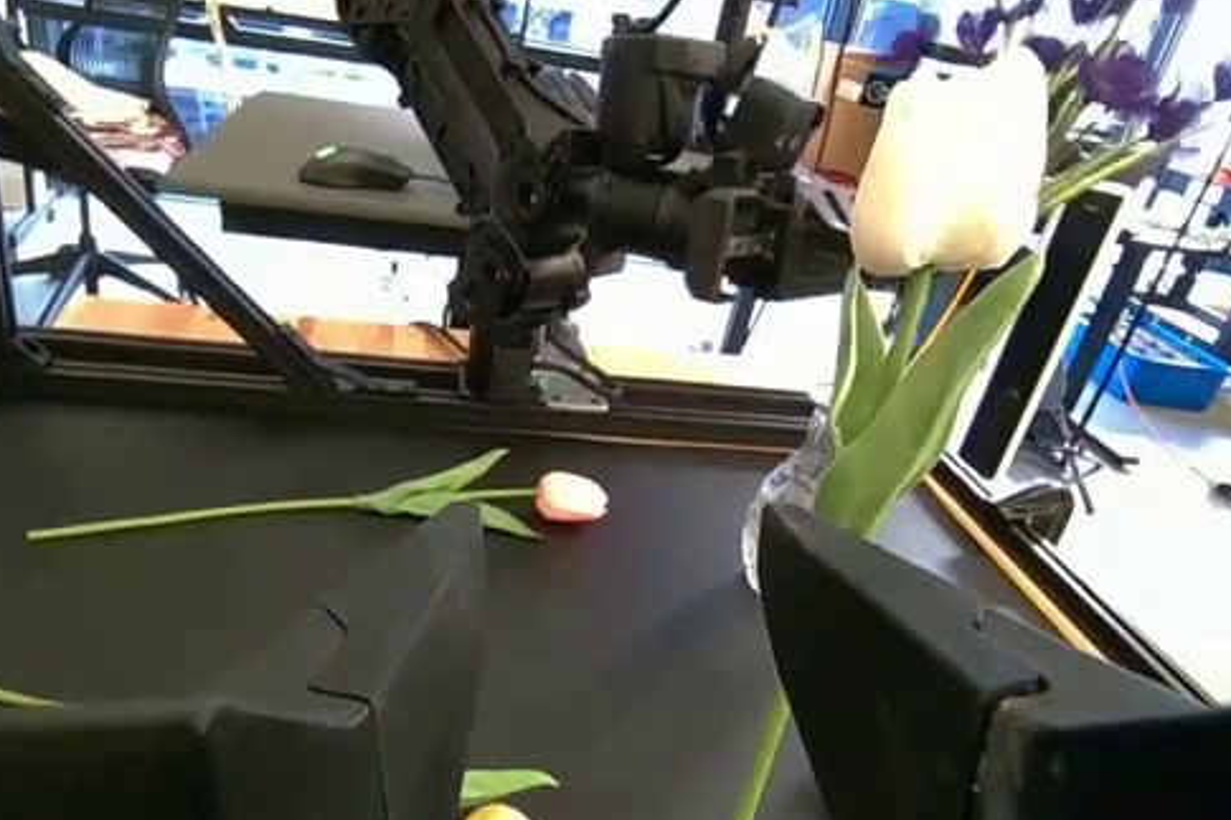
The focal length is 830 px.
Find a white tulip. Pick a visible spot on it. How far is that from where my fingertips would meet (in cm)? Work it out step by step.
Where the fingertips would meet: pixel (647, 539), depth ≈ 10.9 cm
White tulip: pixel (947, 191), depth ≈ 16.1 cm
Forward = object depth − fingertip depth = 16.1 − 10.9 = 5.2 cm
Right of the fingertips ≈ 6.4 cm
Down from the fingertips ≈ -5.9 cm
Straight-line distance = √(forward² + right² + down²) = √(5.2² + 6.4² + (-5.9)²) = 10.1 cm
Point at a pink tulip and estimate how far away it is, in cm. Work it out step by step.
Position in the image: (569, 498)
Edge pixels: (536, 497), (605, 497)
Size in pixels = 605 − 536 = 69 px
True size ≈ 4.5 cm
Distance from the camera = focal length × true size ÷ size in pixels = 830 × 4.5 ÷ 69 = 54.1 cm
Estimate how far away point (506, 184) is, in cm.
54.5
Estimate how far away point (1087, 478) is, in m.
2.697
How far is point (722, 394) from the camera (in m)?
0.717
